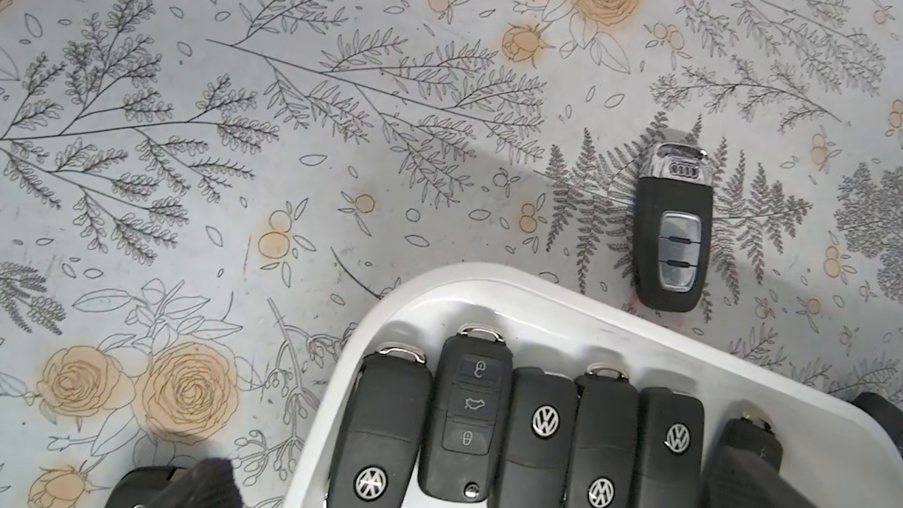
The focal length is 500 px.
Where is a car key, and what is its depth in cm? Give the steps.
Location: (525, 500)
Edges: (503, 449), (568, 461)
Apparent size = sqrt((568 - 503)^2 + (461 - 449)^2) = 66 px
True size ≈ 3.0 cm
Distance = focal length * true size / apparent size = 500 * 3.0 / 66 = 22.7 cm
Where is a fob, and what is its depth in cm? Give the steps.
Location: (461, 451)
Edges: (429, 407), (505, 421)
Apparent size = sqrt((505 - 429)^2 + (421 - 407)^2) = 77 px
True size ≈ 3.3 cm
Distance = focal length * true size / apparent size = 500 * 3.3 / 77 = 21.4 cm
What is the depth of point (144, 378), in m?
0.204
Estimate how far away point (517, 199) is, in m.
0.244
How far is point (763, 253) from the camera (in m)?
0.272
